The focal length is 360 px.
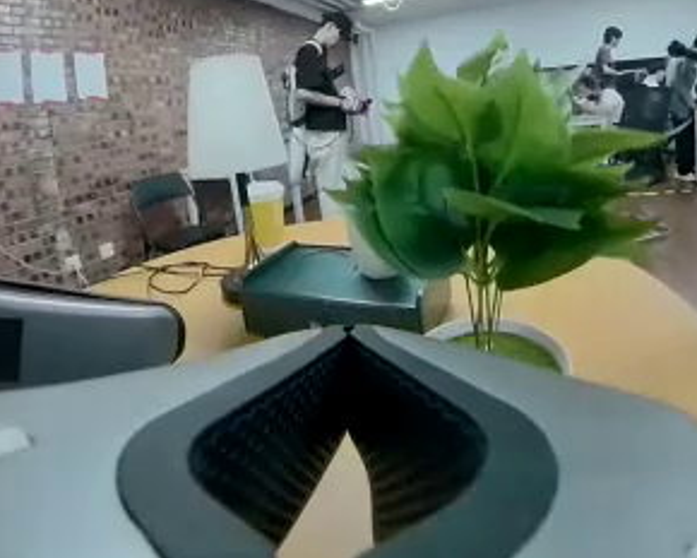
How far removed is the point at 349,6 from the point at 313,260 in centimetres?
441.1

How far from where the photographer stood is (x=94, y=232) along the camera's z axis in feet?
6.657

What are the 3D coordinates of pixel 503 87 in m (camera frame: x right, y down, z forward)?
(0.072, -0.082, 0.140)

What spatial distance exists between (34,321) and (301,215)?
296.9 cm

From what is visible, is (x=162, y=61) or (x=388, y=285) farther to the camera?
(x=162, y=61)

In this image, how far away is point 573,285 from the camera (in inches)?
18.92

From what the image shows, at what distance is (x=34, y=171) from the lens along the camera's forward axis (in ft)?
5.283

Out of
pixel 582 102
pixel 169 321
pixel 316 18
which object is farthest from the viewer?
pixel 316 18

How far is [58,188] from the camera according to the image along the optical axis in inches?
69.34

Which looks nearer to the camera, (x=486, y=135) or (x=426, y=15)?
(x=486, y=135)

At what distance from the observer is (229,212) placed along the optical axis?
2.974 m

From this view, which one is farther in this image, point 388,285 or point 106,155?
point 106,155

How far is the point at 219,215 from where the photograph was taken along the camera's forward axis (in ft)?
9.487

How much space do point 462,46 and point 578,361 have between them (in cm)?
487.8

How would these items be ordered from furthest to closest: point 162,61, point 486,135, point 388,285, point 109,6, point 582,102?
point 582,102 → point 162,61 → point 109,6 → point 388,285 → point 486,135

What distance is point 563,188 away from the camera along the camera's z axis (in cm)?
15.2

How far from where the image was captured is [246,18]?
9.139 ft

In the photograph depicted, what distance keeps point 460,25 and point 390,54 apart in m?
1.052

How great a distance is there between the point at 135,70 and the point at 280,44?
74.11 inches

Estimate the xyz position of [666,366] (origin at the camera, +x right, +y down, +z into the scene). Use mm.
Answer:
(308, 110, 309)

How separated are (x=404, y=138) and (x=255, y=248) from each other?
1.472 feet

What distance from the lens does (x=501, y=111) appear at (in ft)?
0.484

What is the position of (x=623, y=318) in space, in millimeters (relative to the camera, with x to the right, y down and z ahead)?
(323, 68, 391)
